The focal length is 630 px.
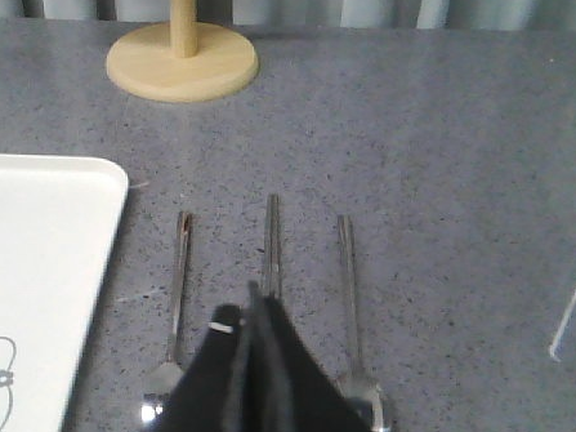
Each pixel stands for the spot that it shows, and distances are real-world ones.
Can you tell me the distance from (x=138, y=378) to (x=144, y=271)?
79 millimetres

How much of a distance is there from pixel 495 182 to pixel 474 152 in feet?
0.128

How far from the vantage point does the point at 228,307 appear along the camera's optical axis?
4.17 inches

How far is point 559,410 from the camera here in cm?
35.6

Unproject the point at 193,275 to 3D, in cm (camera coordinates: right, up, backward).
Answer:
(-6.1, -3.8, -40.9)

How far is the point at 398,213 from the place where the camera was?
18.44 inches

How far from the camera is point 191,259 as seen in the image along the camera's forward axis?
1.373 feet

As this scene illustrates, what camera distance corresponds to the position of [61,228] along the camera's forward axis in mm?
428

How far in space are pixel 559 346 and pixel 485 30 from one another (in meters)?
0.436

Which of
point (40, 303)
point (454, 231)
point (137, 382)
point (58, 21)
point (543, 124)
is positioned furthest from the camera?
point (58, 21)

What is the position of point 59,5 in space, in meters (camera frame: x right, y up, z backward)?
(-0.251, 0.231, -0.674)

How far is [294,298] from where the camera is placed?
1.313 ft

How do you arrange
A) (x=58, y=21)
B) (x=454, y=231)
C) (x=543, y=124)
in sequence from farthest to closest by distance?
(x=58, y=21) → (x=543, y=124) → (x=454, y=231)

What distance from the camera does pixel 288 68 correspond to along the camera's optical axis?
624mm

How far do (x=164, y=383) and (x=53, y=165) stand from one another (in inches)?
8.23

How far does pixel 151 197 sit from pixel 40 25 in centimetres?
32.9

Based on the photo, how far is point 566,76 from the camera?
0.639 metres

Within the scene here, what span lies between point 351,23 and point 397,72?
110mm

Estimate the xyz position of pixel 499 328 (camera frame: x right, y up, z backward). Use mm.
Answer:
(125, -66, -396)

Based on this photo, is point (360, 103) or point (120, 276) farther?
point (360, 103)

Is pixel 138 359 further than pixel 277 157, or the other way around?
pixel 277 157

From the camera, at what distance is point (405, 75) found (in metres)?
0.625

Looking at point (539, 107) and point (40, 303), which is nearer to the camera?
point (40, 303)
